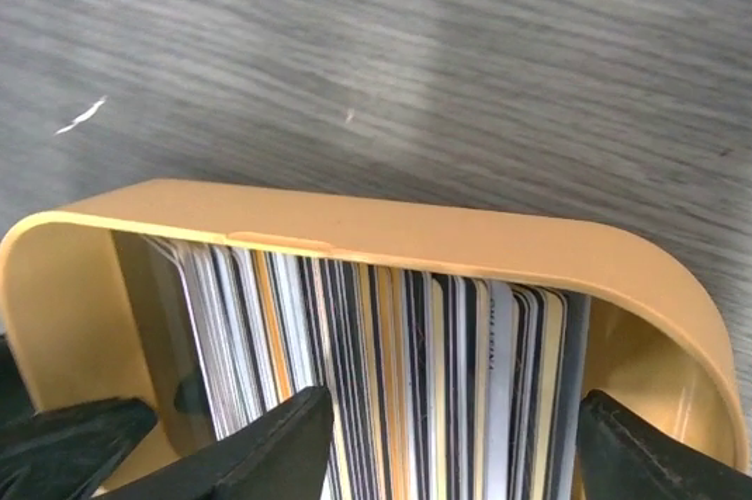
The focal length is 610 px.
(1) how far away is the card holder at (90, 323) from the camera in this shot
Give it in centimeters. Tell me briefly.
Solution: Roughly 17.6 centimeters.
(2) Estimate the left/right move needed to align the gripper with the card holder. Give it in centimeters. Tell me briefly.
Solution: Something like 10.5 centimeters to the left.
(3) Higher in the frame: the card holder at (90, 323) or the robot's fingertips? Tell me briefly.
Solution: In the frame, the card holder at (90, 323) appears higher than the robot's fingertips.
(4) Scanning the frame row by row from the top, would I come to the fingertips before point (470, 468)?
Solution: Yes.
